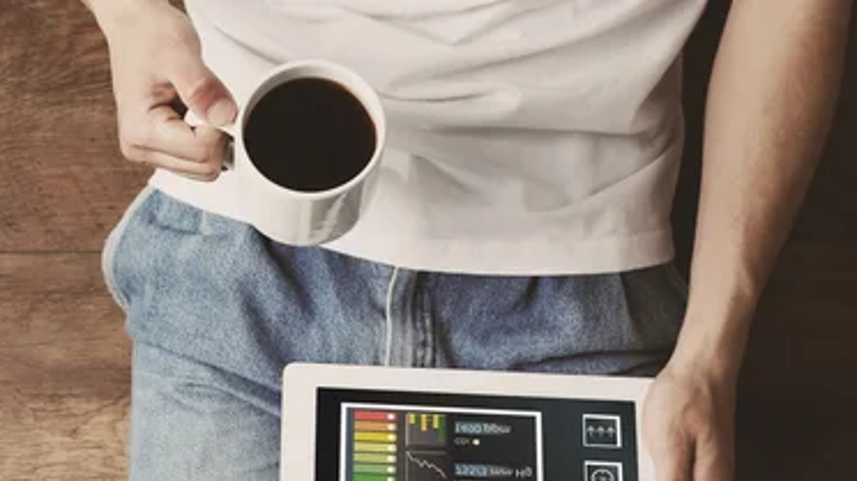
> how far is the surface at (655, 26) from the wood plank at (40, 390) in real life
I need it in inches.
21.4 inches
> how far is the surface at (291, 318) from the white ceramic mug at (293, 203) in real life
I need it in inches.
6.4 inches
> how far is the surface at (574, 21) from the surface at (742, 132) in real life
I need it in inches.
5.2 inches
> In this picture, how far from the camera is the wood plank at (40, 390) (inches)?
57.7 inches
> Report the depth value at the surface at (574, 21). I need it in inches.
44.6 inches
